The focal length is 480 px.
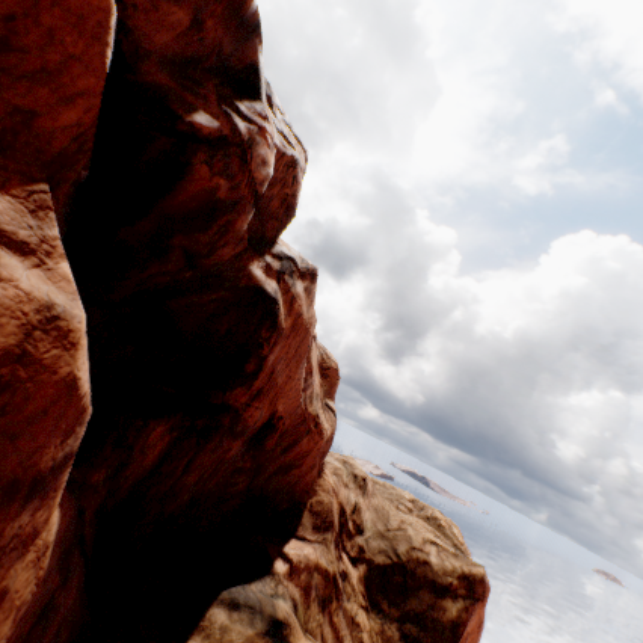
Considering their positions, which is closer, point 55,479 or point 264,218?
point 55,479

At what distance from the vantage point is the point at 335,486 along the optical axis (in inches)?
590

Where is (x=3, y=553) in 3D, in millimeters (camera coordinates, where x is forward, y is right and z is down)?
(3527, -2582, 1886)

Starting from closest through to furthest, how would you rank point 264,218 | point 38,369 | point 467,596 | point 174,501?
1. point 38,369
2. point 174,501
3. point 264,218
4. point 467,596

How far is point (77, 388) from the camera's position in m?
3.98

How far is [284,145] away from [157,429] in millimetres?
6202

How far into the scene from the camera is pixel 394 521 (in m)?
16.8

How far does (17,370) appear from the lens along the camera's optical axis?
3354mm

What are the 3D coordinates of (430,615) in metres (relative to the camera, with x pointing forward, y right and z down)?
(13.51, 3.14, 8.55)

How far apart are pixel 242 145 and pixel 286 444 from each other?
22.6 feet

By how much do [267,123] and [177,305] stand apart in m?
3.79

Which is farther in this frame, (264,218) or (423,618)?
(423,618)

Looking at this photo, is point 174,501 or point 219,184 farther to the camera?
point 174,501

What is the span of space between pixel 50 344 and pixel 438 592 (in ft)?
47.3

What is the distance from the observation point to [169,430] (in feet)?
25.3

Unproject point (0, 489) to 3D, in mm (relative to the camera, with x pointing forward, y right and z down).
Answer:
(3326, -2425, 1276)

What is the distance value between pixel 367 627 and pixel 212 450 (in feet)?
25.2

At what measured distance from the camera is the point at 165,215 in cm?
717

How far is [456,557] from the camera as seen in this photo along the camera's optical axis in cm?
1577

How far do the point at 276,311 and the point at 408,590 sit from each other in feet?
33.7

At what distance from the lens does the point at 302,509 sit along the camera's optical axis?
40.7ft

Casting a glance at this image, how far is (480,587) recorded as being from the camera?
15192 millimetres

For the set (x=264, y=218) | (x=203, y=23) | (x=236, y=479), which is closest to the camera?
(x=203, y=23)
